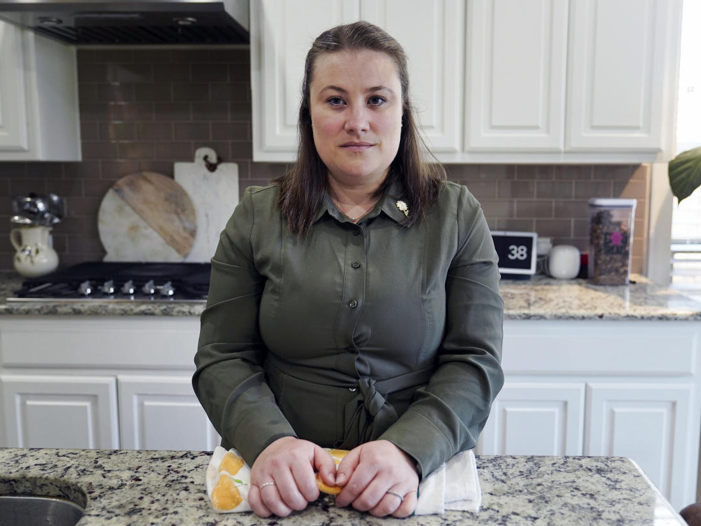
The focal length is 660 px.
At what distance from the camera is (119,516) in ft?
2.70

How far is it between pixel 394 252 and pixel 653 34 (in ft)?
5.64

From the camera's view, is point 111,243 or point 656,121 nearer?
point 656,121

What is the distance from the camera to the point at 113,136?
9.15 feet

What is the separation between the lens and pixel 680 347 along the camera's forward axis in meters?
2.10

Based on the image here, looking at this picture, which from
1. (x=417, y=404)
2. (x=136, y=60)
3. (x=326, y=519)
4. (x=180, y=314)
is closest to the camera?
(x=326, y=519)

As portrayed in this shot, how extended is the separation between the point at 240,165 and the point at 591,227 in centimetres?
143

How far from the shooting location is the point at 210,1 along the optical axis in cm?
207

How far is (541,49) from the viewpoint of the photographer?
232 centimetres

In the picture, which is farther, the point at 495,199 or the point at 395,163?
the point at 495,199

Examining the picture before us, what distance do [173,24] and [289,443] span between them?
6.01ft

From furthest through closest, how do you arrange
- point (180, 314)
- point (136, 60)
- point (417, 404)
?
point (136, 60) → point (180, 314) → point (417, 404)

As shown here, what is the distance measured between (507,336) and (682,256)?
1.06m

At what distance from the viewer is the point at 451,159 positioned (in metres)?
2.43

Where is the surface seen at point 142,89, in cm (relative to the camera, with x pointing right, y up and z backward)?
(-87, 72, -276)

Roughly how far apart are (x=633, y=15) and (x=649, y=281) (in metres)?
1.02

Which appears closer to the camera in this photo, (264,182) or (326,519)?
(326,519)

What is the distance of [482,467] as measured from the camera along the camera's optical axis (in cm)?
97

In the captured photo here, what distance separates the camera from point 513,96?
92.5 inches

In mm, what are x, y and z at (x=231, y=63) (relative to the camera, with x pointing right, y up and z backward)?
(-490, 819, -2726)

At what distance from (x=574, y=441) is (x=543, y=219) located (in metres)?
0.96

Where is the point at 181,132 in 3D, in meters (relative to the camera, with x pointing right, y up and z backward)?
(-0.71, 0.55, -2.77)

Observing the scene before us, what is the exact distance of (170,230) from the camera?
278cm
